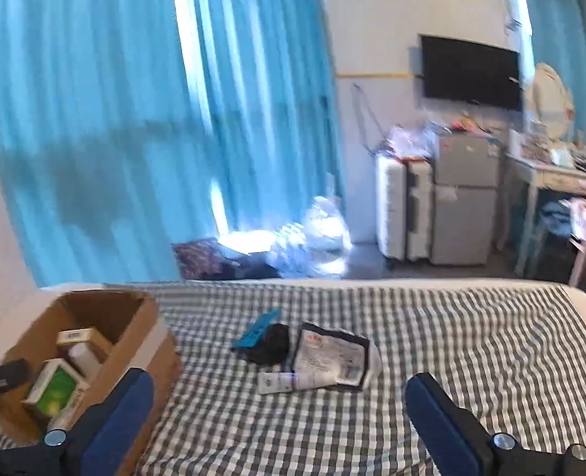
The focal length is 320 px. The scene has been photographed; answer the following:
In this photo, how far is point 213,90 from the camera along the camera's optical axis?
6.564 ft

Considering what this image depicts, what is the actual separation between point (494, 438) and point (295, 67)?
2.176 m

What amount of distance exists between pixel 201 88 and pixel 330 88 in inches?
34.03

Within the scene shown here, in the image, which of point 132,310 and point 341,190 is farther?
point 341,190

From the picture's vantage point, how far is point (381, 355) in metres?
0.437

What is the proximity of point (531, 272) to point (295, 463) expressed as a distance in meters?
1.898

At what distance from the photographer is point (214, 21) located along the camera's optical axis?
180.8 centimetres

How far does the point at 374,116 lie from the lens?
188.3cm

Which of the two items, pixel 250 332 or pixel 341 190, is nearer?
pixel 250 332

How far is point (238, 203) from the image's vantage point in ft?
7.629

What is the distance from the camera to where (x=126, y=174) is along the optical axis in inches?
50.82

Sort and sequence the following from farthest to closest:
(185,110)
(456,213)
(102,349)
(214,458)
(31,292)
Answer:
(185,110) > (456,213) > (31,292) > (102,349) > (214,458)

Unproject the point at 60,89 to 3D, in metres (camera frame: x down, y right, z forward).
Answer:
(-0.601, -0.851, 0.857)

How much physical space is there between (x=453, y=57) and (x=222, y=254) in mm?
1958

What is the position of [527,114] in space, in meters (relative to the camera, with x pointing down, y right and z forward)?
(-0.875, 1.526, 1.540)

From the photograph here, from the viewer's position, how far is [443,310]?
486 millimetres

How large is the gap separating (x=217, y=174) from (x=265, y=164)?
0.355 m

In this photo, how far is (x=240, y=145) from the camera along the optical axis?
2158 mm

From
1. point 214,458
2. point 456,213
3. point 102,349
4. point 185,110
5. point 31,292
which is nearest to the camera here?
point 214,458

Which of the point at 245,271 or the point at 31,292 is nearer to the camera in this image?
the point at 31,292

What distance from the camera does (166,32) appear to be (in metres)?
1.589

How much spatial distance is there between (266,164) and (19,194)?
1.644 meters

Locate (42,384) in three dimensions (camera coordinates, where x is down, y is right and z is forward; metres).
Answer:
(0.201, -0.373, 0.319)
